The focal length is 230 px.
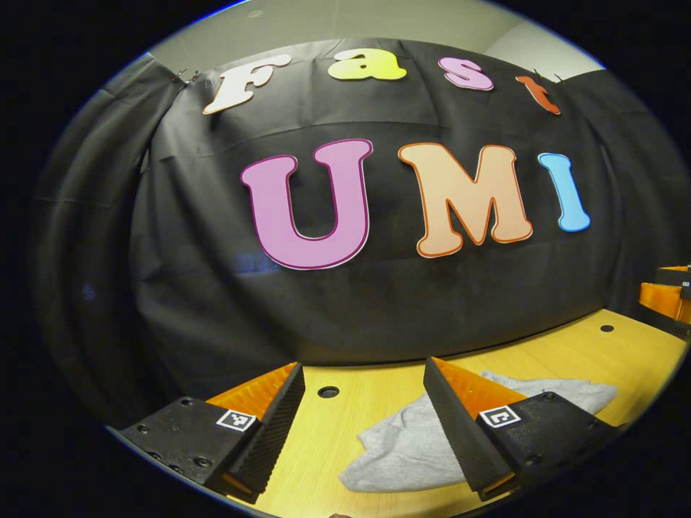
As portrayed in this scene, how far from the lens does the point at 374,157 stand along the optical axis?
471mm

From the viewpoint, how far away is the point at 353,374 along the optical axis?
537 millimetres

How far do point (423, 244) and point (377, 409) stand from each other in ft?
1.36

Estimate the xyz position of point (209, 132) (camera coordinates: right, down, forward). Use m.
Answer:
(-0.412, -0.425, 0.495)

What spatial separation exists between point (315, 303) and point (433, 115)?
631mm

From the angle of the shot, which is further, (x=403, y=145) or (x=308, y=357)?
(x=308, y=357)

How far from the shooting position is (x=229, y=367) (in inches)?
20.03

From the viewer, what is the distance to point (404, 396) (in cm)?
40.4

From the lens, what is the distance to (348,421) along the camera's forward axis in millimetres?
349

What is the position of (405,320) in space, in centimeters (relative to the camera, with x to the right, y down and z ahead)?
(13.8, 16.2, 50.3)

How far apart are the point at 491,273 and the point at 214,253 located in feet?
2.21

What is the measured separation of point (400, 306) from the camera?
0.50 metres

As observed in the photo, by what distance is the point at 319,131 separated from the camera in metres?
0.48

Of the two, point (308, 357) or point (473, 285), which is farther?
point (308, 357)

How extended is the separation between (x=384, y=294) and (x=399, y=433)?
13.14 inches

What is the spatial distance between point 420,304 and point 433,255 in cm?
13.0

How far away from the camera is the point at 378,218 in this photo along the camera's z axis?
0.48m

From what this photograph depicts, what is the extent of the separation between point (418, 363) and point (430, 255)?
32.7 cm

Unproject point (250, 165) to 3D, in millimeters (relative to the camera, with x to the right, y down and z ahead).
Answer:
(-240, -263, 493)

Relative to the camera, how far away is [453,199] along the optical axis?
0.46 meters
